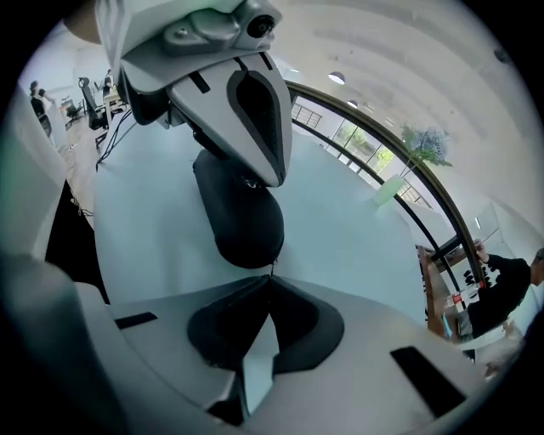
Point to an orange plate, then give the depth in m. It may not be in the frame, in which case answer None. None
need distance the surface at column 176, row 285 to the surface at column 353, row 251 About 0.24 m.
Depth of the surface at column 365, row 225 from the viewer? That's 0.25 m.
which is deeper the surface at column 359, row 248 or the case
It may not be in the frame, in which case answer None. Farther: the surface at column 359, row 248
